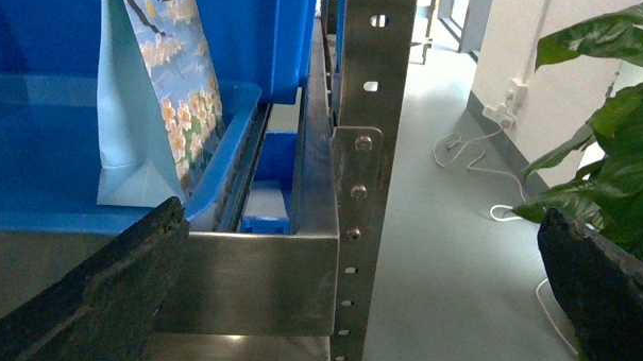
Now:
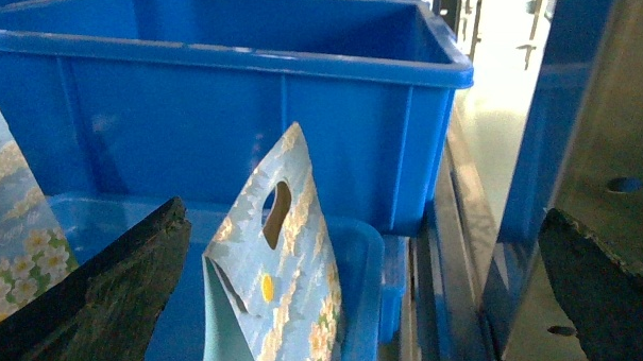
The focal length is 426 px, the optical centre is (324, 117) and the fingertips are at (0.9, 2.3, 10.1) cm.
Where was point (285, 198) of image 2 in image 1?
out of view
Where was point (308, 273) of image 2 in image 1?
[190, 58]
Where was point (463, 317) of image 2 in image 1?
[319, 119]
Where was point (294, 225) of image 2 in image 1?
[177, 13]
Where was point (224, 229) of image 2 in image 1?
out of view
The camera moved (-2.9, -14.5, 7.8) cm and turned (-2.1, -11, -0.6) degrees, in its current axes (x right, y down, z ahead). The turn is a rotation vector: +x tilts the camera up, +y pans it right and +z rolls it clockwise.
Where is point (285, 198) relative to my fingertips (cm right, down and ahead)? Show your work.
In image 1: out of view, so can't triangulate
Depth by eye ≈ 22.2 cm
Right of the camera = (x − centre x) × depth / focal length = (285 − 324) × 22.2 / 426 = -2.0 cm
Down from the camera = (y − centre y) × depth / focal length = (198 − 117) × 22.2 / 426 = 4.2 cm
Offset = (right, down, depth) − fingertips = (-2.0, 4.2, 22.2) − (0.9, 2.3, 10.1) = (-2.9, 1.9, 12.1) cm
If I closed now, would that point be between the fingertips? no
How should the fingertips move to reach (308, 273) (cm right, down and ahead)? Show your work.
In image 1: (190, 58)
Lens distortion: small
Without the rotation = (190, 58) rotated by (2.1, 11, 0.6) degrees = (276, 44)
Shift in y = 44 − 273 = -229 px
Pixels from centre = 44 − 117 = -73 px
Depth = (focal length × move down − pixels from centre × move ahead) / shift = (426 × (-14.5) − (-73) × 7.8) / (-229) = (-6177 − (-569.4)) / (-229) = -5607.6 / (-229) = 24.5 cm
Right of the camera = (x − centre x) × depth / focal length = (308 − 324) × 24.5 / 426 = -0.9 cm
Down from the camera = (y − centre y) × depth / focal length = (273 − 117) × 24.5 / 426 = 9.0 cm
Offset = (right, down, depth) − fingertips = (-0.9, 9.0, 24.5) − (0.9, 2.3, 10.1) = (-1.8, 6.7, 14.4) cm
If I closed now, would that point be between the fingertips? no
